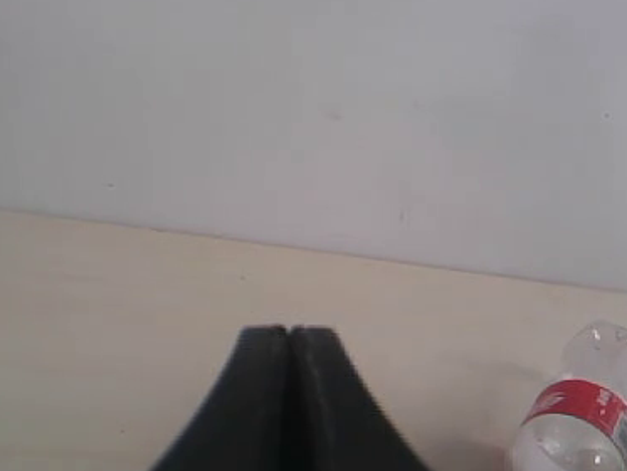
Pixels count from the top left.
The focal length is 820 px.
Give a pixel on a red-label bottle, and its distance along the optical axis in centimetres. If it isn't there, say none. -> (577, 414), 43.5 cm
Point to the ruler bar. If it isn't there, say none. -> none
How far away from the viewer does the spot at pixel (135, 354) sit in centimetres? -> About 53.5 cm
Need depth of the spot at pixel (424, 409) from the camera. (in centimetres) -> About 54.1 cm
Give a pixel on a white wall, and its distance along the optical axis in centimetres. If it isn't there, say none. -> (259, 2), 59.9 cm
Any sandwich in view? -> No
